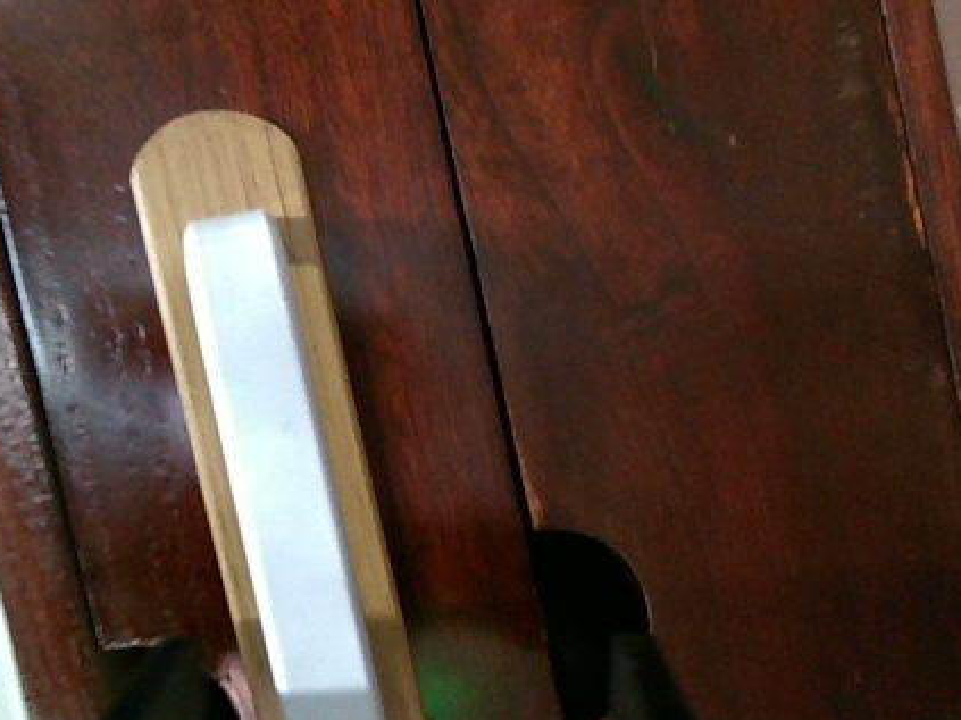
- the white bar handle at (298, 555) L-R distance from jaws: 12 mm left
